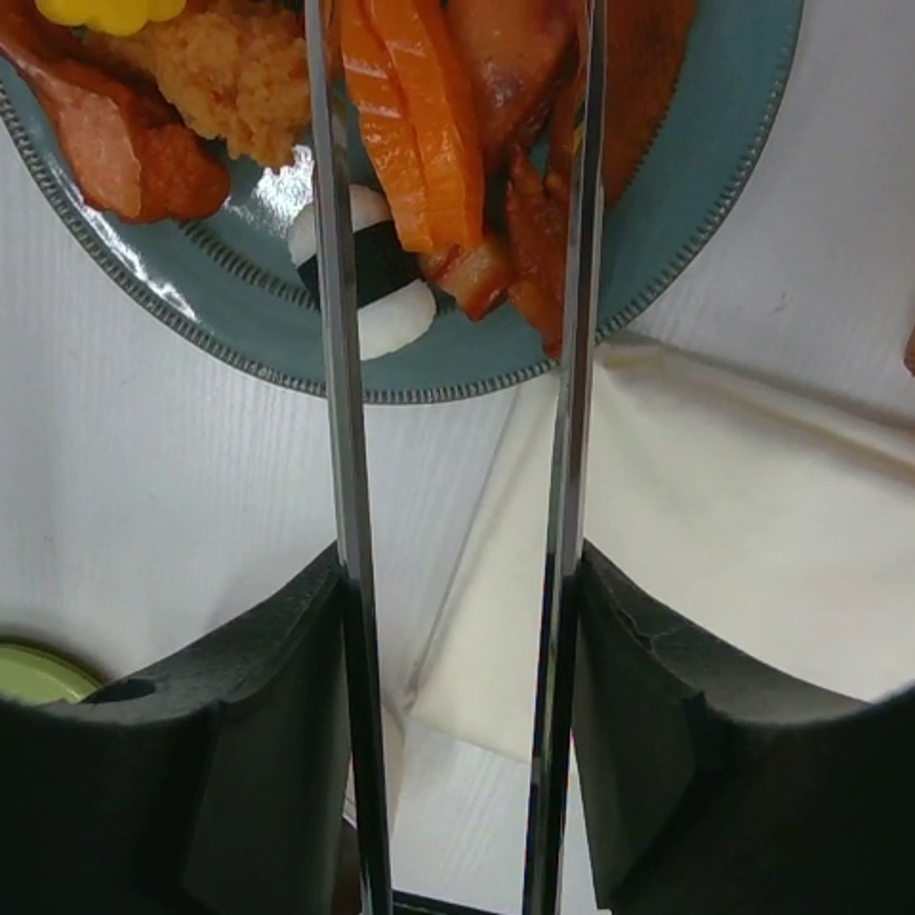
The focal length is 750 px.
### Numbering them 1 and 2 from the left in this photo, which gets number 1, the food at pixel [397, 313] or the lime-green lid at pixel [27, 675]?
the lime-green lid

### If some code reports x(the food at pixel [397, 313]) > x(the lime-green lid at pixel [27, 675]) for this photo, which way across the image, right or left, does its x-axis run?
right

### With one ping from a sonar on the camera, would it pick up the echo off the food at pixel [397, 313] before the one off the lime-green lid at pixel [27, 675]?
yes

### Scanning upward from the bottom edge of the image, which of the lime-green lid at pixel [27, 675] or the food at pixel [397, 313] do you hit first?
the lime-green lid

